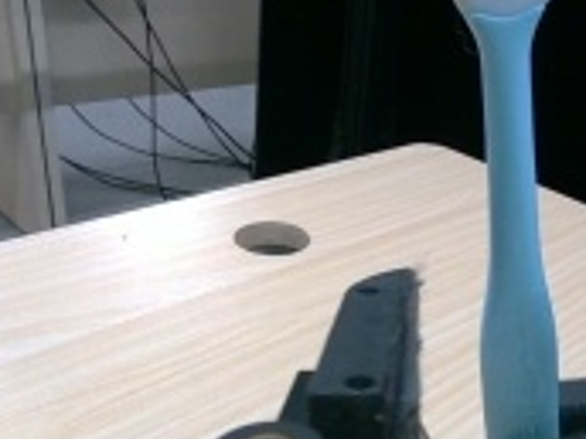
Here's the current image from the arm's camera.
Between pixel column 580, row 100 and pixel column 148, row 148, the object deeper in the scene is pixel column 148, row 148.
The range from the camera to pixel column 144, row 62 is 1.72 metres.
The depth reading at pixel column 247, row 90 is 2.01 metres.
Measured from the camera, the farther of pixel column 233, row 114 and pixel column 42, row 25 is pixel column 233, row 114.
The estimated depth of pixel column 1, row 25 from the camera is 1.55 metres.
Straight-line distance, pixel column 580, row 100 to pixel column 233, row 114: 1.07 metres.
